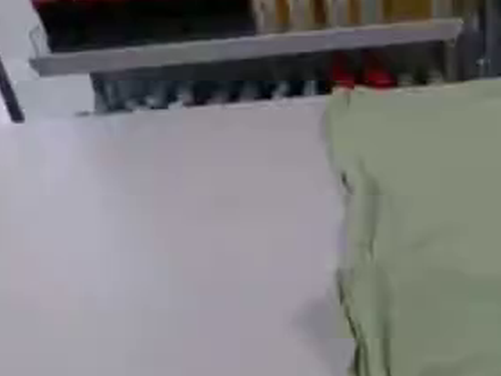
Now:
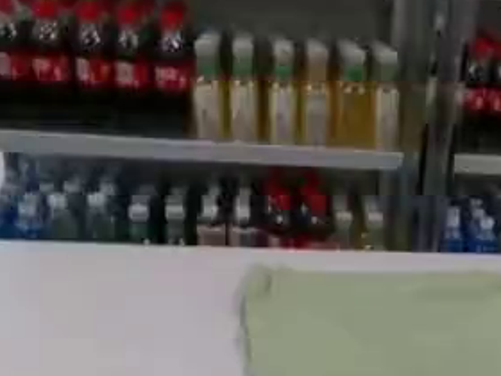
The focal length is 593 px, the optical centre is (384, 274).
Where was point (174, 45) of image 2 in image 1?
out of view
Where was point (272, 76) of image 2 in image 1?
out of view
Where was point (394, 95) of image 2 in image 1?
out of view
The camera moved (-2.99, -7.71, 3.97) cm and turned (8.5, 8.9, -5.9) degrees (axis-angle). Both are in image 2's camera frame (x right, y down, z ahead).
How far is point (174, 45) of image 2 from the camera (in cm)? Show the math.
Match in image 1: out of view, so can't triangulate
Estimated depth ≈ 113.3 cm
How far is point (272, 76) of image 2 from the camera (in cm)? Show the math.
Match in image 1: out of view, so can't triangulate
Estimated depth ≈ 119.7 cm
